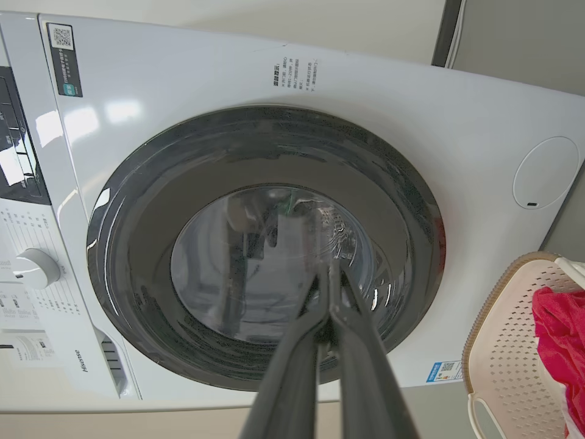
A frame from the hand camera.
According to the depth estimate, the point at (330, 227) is 17.2 inches from the camera.
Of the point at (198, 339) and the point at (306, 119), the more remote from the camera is the point at (198, 339).
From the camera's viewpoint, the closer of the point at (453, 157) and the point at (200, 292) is the point at (453, 157).
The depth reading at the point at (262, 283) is 19.0 inches.
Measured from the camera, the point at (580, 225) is 15.9 inches away.
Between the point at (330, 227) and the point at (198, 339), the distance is 11.6 inches.
